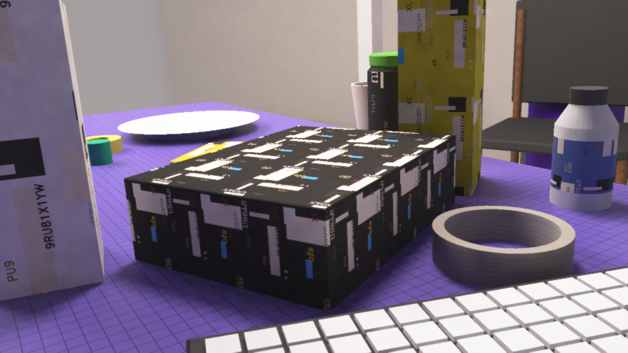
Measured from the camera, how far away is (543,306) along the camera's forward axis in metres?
0.280

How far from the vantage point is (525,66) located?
183.3 cm

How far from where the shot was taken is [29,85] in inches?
12.93

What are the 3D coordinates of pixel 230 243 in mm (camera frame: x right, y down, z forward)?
(-54, 43, 347)

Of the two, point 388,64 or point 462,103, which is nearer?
point 462,103

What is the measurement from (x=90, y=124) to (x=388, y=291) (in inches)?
35.87

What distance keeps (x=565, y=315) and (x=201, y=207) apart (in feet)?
0.723

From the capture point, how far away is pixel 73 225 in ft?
1.167

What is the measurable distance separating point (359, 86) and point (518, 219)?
360mm

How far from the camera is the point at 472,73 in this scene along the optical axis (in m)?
0.486

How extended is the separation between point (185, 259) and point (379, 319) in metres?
0.158

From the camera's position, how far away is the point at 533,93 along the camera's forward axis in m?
1.837

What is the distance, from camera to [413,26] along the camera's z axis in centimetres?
49.6

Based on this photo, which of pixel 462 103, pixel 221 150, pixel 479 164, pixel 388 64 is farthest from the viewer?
pixel 388 64

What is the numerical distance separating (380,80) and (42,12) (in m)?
0.402

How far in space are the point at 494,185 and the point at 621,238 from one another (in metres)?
0.156

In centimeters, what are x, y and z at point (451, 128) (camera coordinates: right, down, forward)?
(12.8, -4.5, 50.6)

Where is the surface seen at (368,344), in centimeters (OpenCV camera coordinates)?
(2.6, 8.0, 25.8)

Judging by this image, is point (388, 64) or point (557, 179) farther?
point (388, 64)

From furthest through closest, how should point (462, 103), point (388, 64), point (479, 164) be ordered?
point (388, 64)
point (479, 164)
point (462, 103)

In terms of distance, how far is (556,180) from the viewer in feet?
1.564

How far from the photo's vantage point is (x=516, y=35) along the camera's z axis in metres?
1.826

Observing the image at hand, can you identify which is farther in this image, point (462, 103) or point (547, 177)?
point (547, 177)
